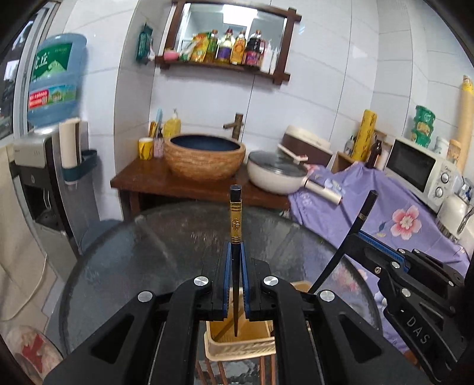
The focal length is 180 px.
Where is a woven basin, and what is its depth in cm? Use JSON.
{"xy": [200, 158], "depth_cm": 67.2}
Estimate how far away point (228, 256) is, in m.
0.101
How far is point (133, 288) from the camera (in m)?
0.303
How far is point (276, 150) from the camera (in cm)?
111.7
